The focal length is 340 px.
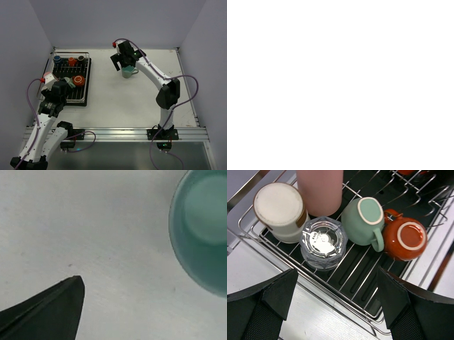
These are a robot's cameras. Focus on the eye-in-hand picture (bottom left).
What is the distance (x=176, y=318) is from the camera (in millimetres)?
345

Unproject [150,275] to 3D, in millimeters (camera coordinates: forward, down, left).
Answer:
(335, 20, -36)

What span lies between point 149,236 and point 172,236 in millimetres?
110

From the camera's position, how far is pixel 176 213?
0.749ft

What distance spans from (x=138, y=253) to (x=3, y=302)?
132 millimetres

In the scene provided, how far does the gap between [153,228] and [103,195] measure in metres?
0.06

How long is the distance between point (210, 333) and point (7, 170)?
9.74 inches

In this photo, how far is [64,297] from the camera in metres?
0.11

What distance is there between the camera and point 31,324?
97 mm

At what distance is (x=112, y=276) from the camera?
33.7 cm

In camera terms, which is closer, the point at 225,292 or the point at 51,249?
the point at 225,292

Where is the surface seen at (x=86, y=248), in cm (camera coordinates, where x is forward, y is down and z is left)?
(33.1, -0.6, 2.3)

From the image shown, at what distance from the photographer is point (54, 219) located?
1.068 ft

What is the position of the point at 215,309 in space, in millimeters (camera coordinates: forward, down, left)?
(340, 55, -102)

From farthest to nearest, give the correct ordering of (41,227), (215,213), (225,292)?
(41,227) > (215,213) > (225,292)

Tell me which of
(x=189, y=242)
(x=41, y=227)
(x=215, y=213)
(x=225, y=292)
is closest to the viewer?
(x=225, y=292)

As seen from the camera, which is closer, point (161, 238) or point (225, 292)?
point (225, 292)

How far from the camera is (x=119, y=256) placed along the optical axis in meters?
0.33

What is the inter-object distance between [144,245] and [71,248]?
0.221ft

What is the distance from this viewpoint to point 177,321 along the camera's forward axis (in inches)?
13.59

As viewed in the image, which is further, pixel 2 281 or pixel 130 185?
pixel 2 281

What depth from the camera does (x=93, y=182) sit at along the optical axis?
315 mm

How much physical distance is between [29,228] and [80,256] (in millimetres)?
52
